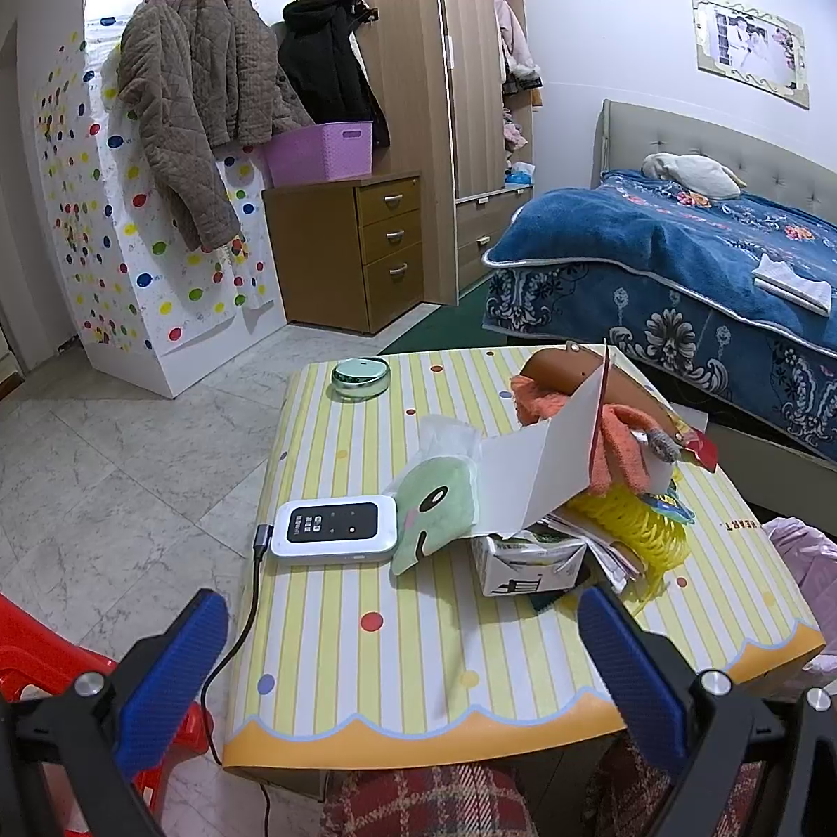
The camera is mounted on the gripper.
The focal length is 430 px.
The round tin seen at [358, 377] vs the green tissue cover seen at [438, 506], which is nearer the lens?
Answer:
the green tissue cover
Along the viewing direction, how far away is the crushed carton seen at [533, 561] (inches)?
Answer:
around 9.9 in
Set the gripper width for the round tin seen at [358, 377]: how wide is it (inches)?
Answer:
around 2.6 in
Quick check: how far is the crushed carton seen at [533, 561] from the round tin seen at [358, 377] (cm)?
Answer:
around 30.6 cm
